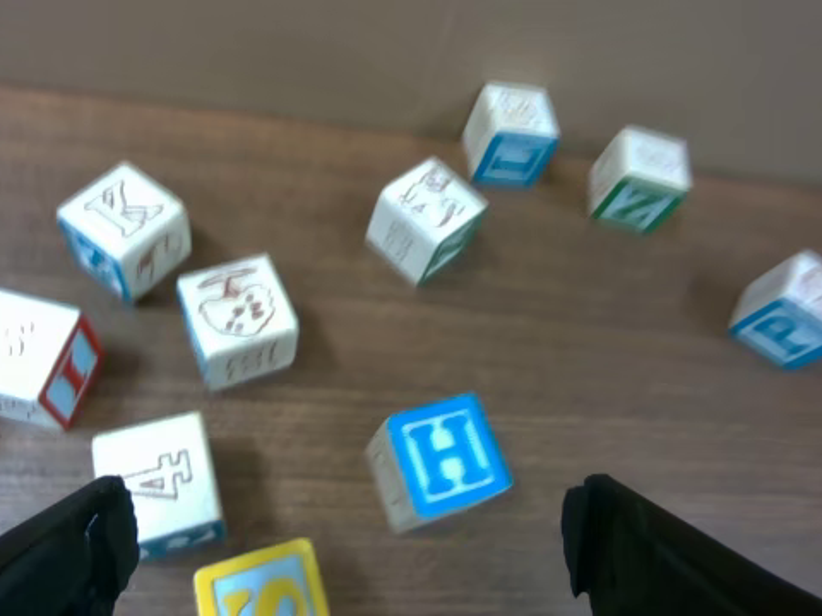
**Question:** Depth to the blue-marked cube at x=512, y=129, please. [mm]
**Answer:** Approx. 236 mm.

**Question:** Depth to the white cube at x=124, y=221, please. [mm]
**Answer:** Approx. 182 mm.

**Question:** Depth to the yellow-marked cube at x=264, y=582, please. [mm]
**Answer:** Approx. 136 mm.

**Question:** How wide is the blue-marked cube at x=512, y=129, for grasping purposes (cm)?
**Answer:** Approx. 4.3 cm.

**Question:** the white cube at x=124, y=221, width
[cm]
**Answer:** Approx. 4.2 cm.

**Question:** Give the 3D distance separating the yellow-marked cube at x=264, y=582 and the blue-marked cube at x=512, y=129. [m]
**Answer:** Approx. 0.197 m.

